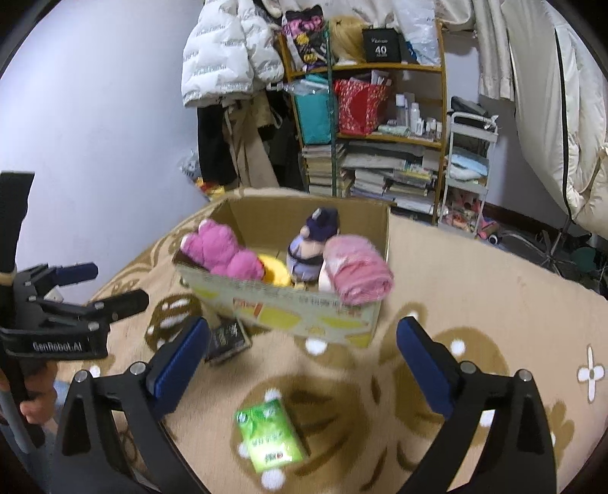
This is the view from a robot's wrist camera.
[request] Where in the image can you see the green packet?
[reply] x=270, y=437
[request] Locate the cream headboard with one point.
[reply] I don't see the cream headboard anywhere in the frame.
